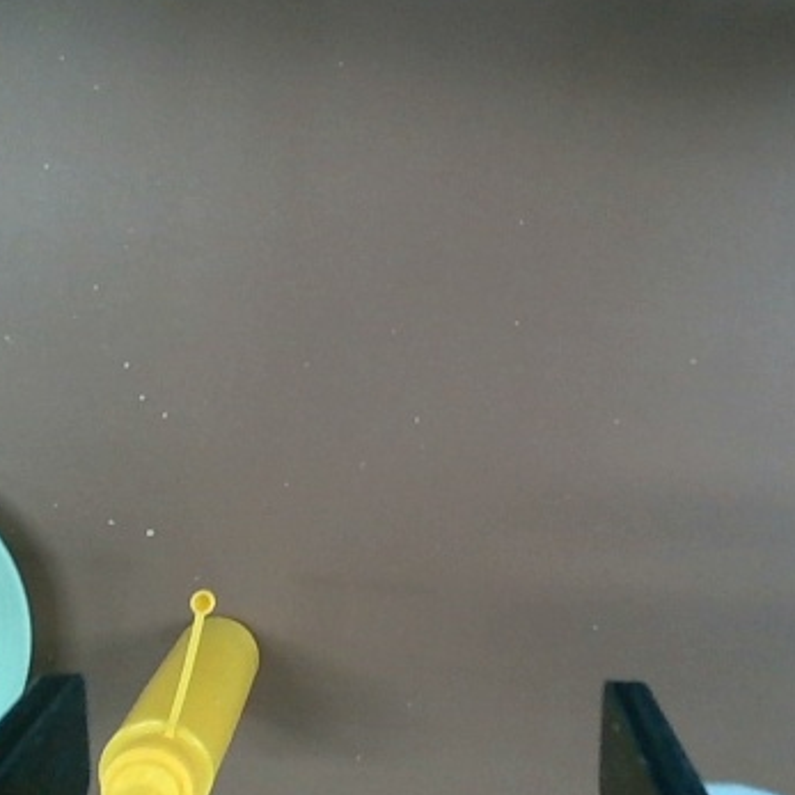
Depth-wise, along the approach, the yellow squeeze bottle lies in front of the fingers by 19.9cm.
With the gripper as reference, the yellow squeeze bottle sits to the left.
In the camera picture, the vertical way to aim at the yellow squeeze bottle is down.
